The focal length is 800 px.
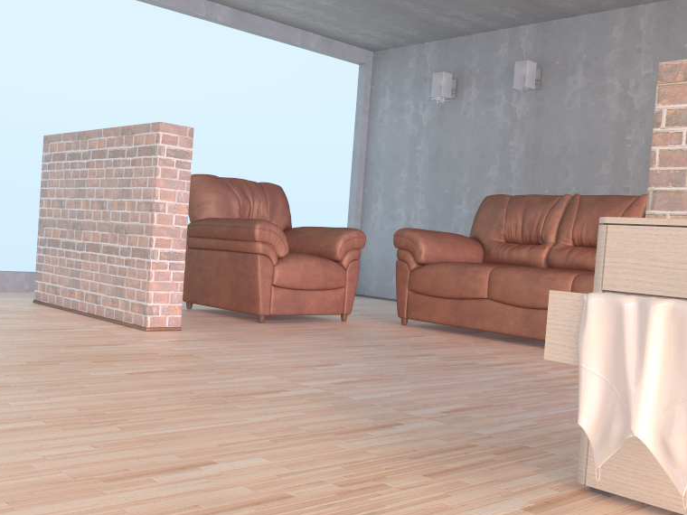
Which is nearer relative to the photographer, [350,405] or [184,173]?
[350,405]

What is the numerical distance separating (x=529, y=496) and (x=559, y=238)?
3.78 m

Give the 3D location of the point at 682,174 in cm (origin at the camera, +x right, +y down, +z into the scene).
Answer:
(88, -21, 210)

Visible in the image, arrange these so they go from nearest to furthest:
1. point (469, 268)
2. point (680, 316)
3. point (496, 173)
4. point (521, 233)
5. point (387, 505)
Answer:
point (680, 316), point (387, 505), point (469, 268), point (521, 233), point (496, 173)

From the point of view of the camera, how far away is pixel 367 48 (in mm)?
7998

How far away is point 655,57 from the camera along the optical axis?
5.98m

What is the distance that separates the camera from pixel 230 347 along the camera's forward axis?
3.68 m

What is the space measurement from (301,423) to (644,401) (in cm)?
106

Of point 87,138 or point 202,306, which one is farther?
point 202,306

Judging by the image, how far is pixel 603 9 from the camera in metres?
6.26

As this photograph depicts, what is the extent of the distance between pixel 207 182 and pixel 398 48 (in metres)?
3.29

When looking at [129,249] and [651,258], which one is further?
[129,249]

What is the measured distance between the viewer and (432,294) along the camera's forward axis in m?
5.16

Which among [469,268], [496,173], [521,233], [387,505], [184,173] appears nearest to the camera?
[387,505]

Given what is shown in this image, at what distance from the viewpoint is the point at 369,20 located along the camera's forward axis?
701 centimetres

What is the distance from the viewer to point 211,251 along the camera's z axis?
16.7ft

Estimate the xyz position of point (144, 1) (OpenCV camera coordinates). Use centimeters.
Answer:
(-159, -205, 643)

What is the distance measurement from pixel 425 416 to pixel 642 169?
4.22 metres

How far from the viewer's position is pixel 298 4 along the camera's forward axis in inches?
264

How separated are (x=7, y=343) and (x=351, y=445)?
189cm

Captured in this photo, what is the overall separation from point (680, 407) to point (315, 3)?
5.77 metres

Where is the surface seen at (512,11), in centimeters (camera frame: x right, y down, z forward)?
(135, -197, 646)

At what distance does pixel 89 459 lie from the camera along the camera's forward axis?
1740 millimetres
